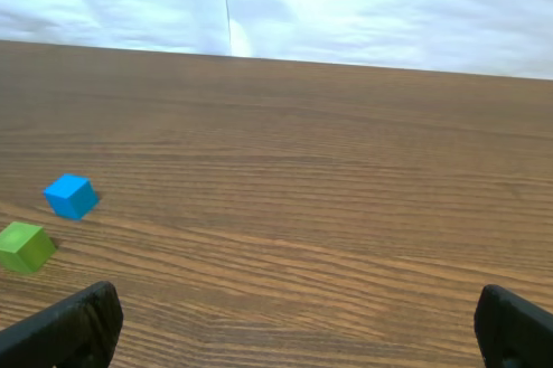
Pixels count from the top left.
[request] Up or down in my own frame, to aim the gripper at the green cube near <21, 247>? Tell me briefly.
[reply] Move the gripper down.
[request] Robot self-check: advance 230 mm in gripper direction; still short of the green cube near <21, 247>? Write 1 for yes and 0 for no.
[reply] 0
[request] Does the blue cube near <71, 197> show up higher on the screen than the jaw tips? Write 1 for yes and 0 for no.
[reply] 1.
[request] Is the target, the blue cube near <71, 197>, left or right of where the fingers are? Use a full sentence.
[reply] Relative to the end effector, the blue cube near <71, 197> falls on the left.
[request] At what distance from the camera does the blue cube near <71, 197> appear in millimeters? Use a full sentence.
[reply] The blue cube near <71, 197> has a depth from the camera of 303 mm.
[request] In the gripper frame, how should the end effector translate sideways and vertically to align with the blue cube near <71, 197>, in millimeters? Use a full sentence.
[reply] Move the gripper 190 mm to the left and 75 mm down.
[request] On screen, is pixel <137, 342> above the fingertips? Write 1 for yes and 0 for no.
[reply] 0.
